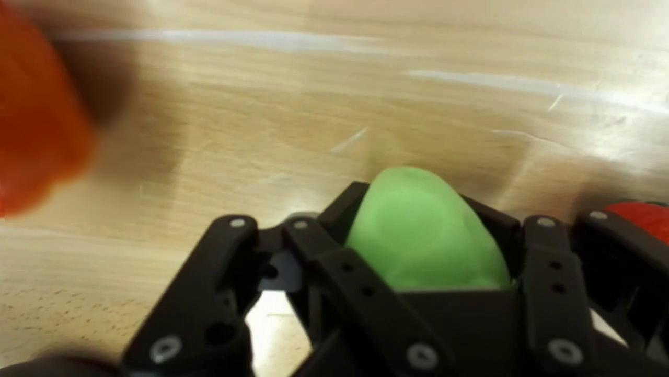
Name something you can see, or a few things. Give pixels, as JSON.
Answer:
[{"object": "light green round fruit", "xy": [423, 245]}]

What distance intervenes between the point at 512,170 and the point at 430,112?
4.2cm

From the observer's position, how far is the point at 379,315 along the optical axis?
0.08 m

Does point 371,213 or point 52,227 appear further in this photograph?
point 52,227

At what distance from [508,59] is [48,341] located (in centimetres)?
31.2

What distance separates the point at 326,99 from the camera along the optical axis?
0.15m

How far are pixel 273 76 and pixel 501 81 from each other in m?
0.09

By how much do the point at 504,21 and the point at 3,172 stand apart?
173mm

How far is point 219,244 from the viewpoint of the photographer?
4.45 inches

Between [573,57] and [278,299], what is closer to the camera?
[573,57]

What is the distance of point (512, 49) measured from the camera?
13.4 cm

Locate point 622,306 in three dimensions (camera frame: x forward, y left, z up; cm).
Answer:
(11.2, -8.4, -3.6)

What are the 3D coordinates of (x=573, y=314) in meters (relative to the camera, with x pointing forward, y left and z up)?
(0.079, -0.049, -0.027)

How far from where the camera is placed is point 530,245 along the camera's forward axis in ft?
0.35

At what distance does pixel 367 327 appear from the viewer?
76 mm

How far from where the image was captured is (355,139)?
0.16 m

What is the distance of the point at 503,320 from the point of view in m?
0.09

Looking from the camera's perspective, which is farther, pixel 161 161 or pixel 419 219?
pixel 161 161
